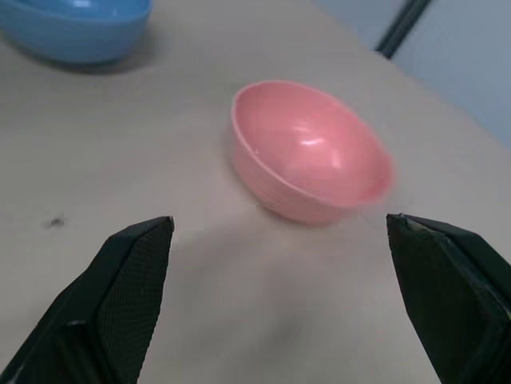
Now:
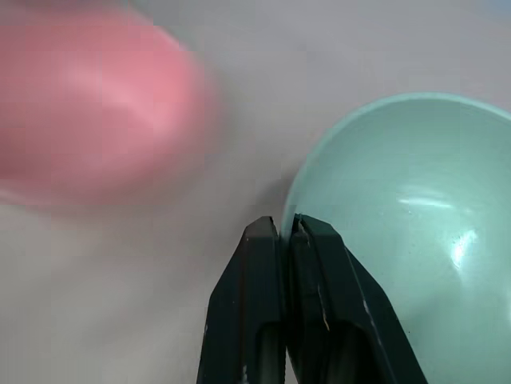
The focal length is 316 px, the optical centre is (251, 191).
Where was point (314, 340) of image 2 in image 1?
on the gripper
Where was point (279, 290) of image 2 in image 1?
on the gripper
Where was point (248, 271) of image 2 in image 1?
on the gripper
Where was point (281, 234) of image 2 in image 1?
on the gripper
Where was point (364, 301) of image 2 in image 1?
on the gripper
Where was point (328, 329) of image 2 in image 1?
on the gripper
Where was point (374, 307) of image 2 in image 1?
on the gripper
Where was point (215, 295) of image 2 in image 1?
on the gripper
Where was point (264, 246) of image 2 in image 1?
on the gripper
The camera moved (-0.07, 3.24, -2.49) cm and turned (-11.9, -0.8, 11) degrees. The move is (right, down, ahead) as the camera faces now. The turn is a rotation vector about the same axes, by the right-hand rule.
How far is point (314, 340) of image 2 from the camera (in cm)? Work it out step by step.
Match in image 1: it moves with the camera, so can't triangulate
Depth ≈ 6.2 cm
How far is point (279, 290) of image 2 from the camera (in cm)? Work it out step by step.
Match in image 1: it moves with the camera, so can't triangulate
Depth ≈ 6.3 cm
